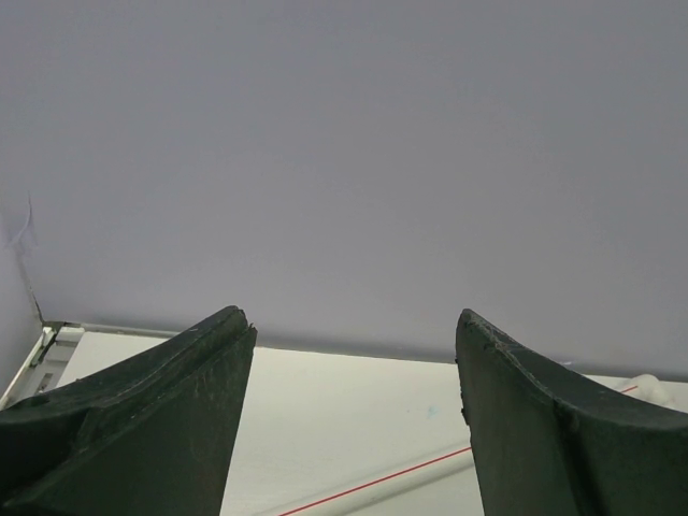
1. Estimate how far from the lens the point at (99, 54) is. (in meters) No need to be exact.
0.39 meters or so.
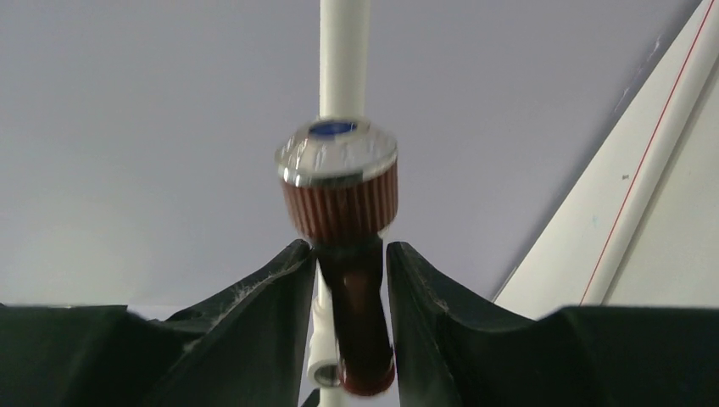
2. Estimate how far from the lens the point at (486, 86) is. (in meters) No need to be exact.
0.49 meters or so.
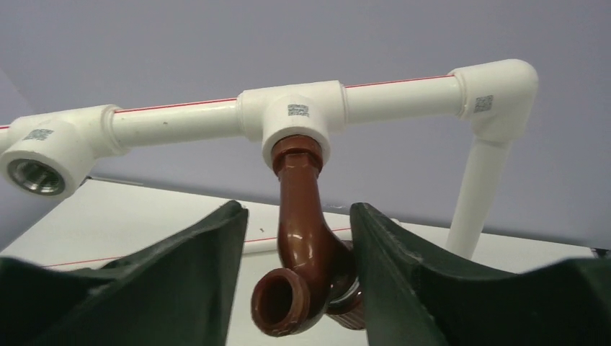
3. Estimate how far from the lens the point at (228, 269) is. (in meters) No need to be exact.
0.12 meters or so.
